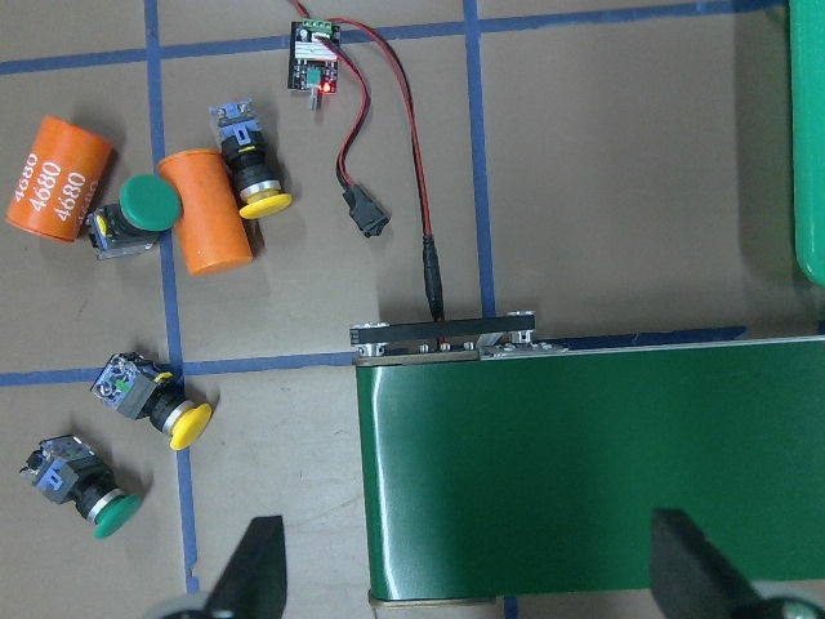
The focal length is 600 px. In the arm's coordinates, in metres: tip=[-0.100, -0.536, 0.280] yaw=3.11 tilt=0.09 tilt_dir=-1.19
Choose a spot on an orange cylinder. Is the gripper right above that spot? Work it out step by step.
Orange cylinder: pixel (65, 167)
Going straight down, the gripper lands at: (449, 396)
Offset right in the picture ≈ -0.266 m
Offset up in the picture ≈ 0.155 m
Picture right, in the arm's axes = (cos(yaw), sin(yaw)) = (cos(3.11), sin(3.11)) = (-1.000, 0.032)
Picture up, in the arm's axes = (-sin(yaw), cos(yaw)) = (-0.032, -1.000)
Move = offset right · picture right + offset up · picture up = -0.266 · (-1.000, 0.032) + 0.155 · (-0.032, -1.000) = (0.261, -0.164) m
Goal = tip + move = (-0.100, -0.536) + (0.261, -0.164) = (0.161, -0.700) m
Length of the move = √(0.261² + (-0.164)²) = 0.308 m
Lined up (within 0.02 m)? 0.308 ≥ 0.02, so no
